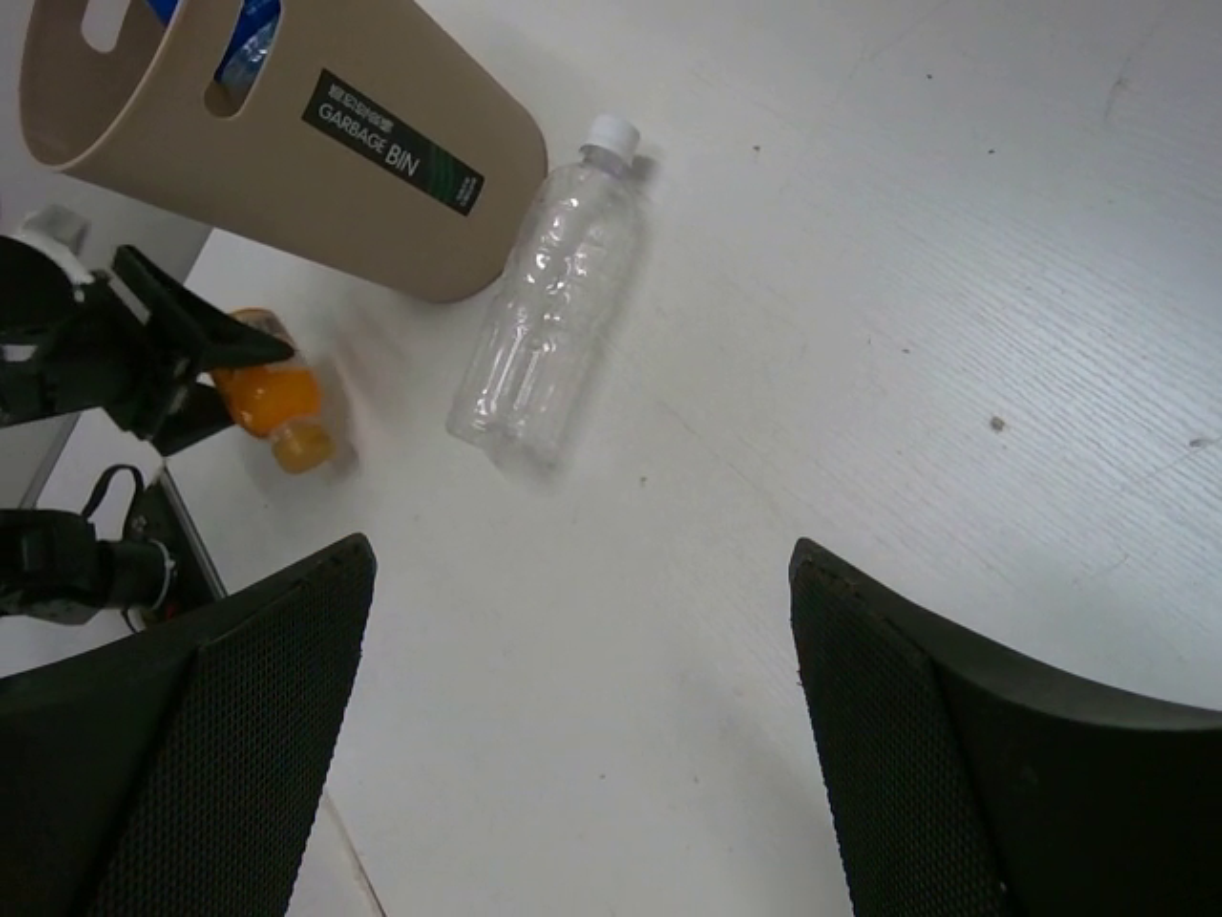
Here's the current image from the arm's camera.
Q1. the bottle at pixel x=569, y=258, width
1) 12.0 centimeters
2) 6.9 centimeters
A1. 2) 6.9 centimeters

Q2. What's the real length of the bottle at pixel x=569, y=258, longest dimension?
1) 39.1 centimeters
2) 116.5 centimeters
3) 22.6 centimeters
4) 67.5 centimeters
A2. 3) 22.6 centimeters

